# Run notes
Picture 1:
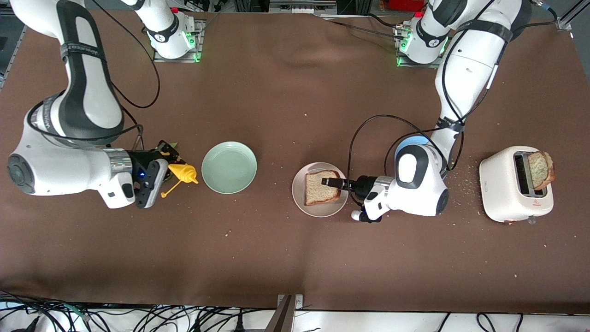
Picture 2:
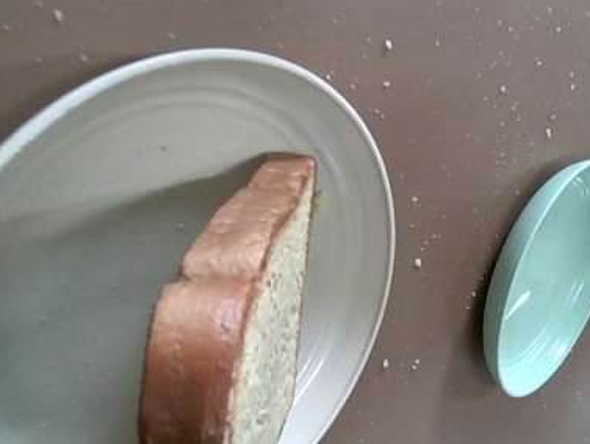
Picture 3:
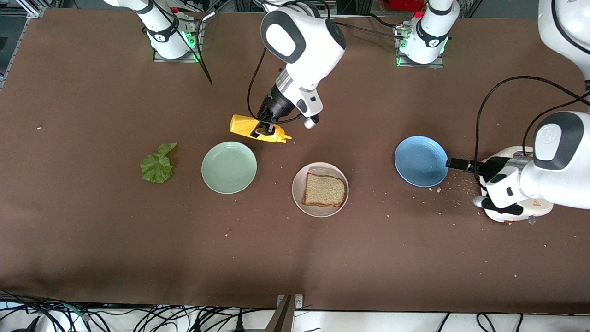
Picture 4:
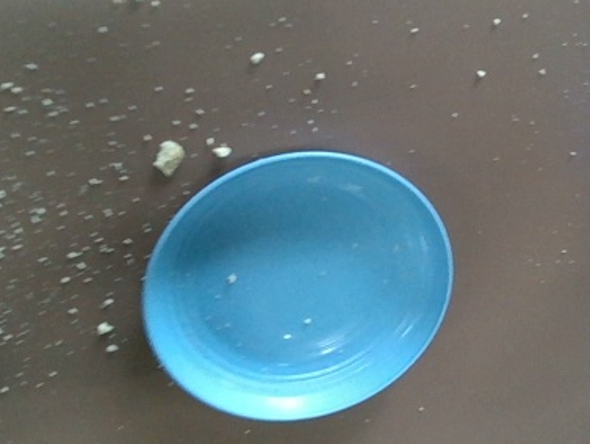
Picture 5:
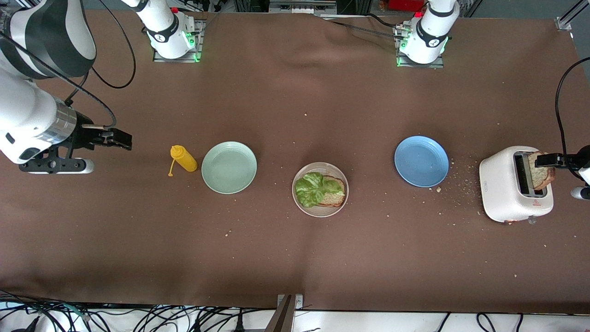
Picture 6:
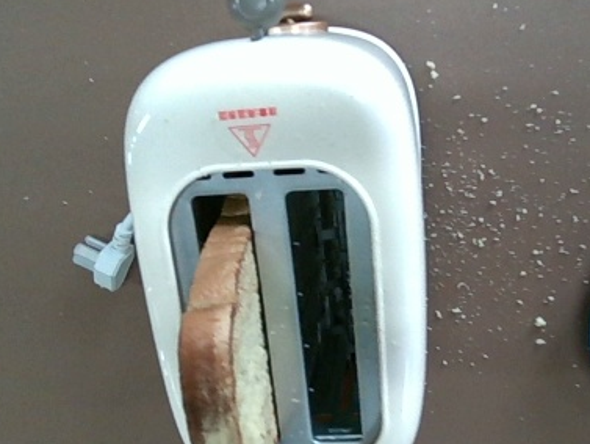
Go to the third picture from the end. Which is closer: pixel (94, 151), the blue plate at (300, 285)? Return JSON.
{"value": "pixel (94, 151)"}
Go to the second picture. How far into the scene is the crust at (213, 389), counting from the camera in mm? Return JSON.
{"value_mm": 113}
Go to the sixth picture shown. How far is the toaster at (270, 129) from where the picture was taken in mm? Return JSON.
{"value_mm": 249}
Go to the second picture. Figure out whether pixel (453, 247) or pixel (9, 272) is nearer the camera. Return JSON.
{"value": "pixel (9, 272)"}
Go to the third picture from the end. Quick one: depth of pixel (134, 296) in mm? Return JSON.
{"value_mm": 388}
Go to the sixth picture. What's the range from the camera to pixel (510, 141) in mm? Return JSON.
{"value_mm": 390}
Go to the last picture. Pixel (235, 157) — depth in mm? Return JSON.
{"value_mm": 255}
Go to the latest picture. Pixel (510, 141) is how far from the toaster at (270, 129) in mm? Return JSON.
{"value_mm": 208}
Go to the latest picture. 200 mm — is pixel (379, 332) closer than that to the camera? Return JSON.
{"value": false}
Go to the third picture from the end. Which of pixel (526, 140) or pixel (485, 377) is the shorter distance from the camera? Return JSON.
{"value": "pixel (526, 140)"}
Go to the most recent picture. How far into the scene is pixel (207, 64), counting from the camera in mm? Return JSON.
{"value_mm": 249}
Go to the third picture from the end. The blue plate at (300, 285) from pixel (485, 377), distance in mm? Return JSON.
{"value_mm": 190}
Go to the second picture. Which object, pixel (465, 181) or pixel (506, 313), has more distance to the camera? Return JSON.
{"value": "pixel (506, 313)"}
